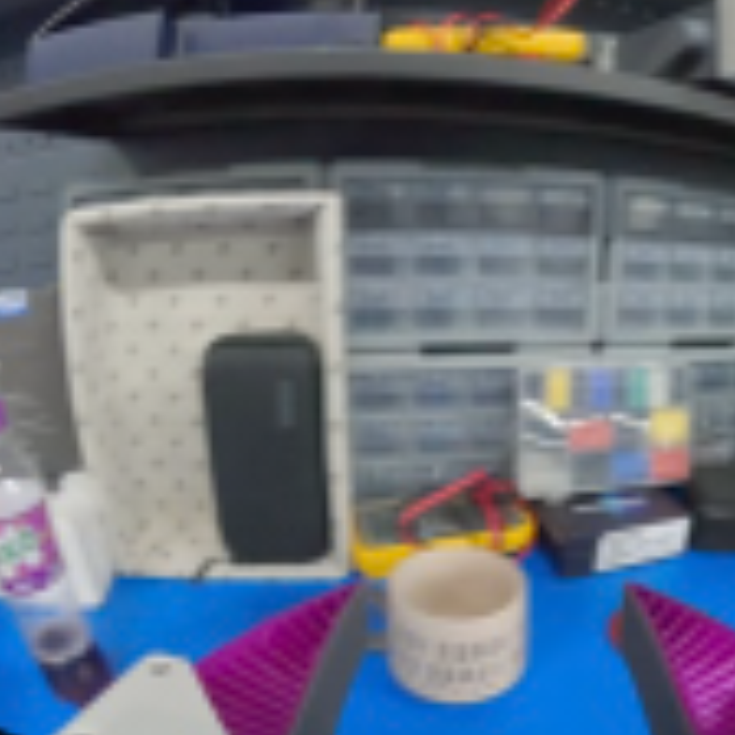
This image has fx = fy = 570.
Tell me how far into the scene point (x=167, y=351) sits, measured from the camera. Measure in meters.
0.543m.

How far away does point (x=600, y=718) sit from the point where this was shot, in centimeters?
32.3cm.

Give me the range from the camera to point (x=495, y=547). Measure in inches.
20.4in.

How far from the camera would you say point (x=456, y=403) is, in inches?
23.1in.

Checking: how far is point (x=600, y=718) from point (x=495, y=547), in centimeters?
21.2cm.

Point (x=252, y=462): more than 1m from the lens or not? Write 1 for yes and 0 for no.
0

